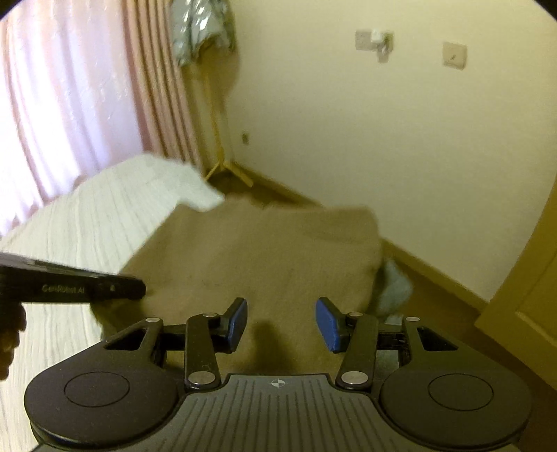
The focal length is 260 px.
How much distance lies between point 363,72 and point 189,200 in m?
0.984

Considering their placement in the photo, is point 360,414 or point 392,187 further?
point 392,187

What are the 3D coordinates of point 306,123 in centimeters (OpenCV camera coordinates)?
(17.2, -69.5, 143.5)

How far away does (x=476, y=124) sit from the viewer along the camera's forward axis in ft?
2.397

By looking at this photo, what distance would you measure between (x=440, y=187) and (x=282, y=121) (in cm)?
105.5

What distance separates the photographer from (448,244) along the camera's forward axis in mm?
1089

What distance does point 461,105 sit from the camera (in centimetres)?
74.0

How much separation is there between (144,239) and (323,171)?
3.891 feet

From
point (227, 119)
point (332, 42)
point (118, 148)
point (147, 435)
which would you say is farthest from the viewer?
point (227, 119)

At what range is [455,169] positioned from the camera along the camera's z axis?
905 millimetres

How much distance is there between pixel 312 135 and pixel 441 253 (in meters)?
0.990

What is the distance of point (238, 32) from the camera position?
4.426 feet

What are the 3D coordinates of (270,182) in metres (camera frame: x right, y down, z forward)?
(-0.056, -0.452, 2.006)

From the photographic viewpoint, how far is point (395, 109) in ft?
3.247

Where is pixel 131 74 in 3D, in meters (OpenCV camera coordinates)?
(-0.929, -1.057, 1.217)

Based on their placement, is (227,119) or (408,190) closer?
(408,190)

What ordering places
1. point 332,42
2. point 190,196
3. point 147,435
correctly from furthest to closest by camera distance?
point 332,42
point 190,196
point 147,435

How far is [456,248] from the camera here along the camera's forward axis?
3.461 feet

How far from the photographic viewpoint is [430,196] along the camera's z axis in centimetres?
106.9

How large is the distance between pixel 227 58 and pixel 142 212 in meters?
1.517

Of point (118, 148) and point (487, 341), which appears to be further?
point (118, 148)

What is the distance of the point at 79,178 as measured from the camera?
1313mm

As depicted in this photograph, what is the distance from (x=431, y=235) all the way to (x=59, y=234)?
1628 millimetres
